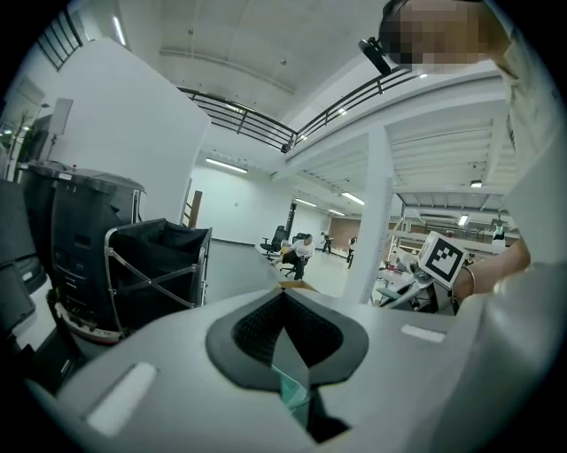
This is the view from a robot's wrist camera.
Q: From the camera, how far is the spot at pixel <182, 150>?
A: 110.3 cm
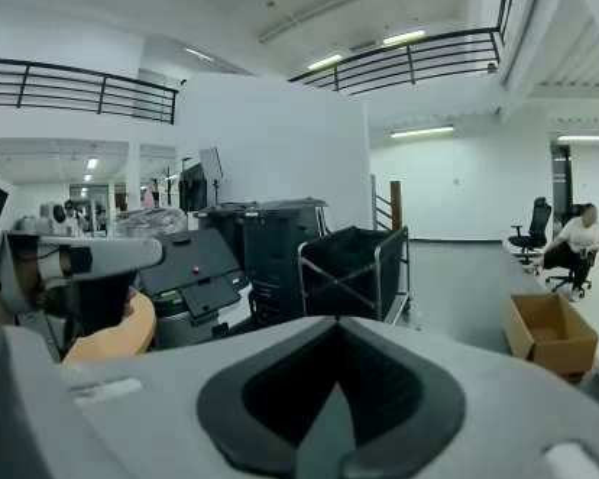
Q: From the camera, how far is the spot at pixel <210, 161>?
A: 255.0 cm
